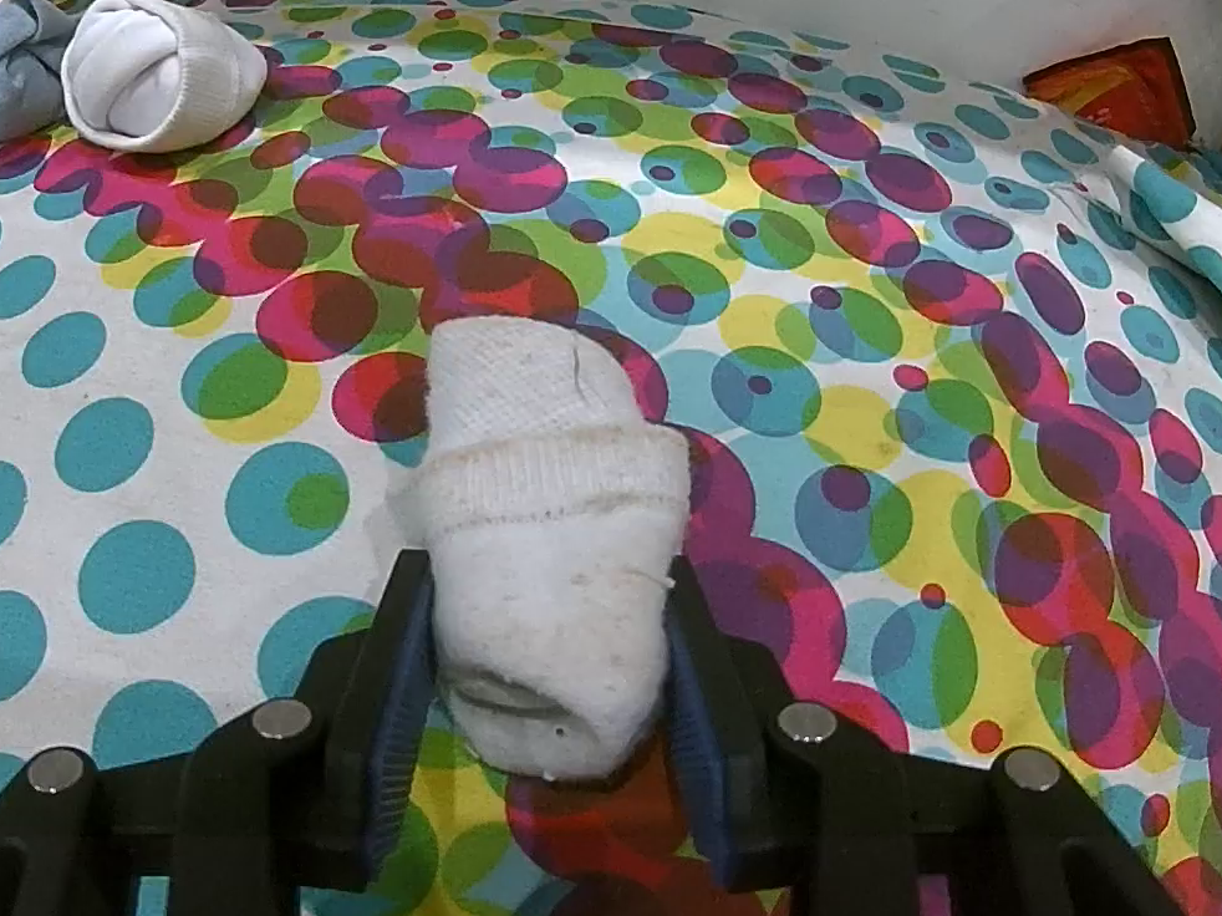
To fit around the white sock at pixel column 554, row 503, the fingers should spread 3.5 cm.
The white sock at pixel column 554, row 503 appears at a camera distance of 10.8 cm.
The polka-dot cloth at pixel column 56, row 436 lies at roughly 14.6 cm from the camera.
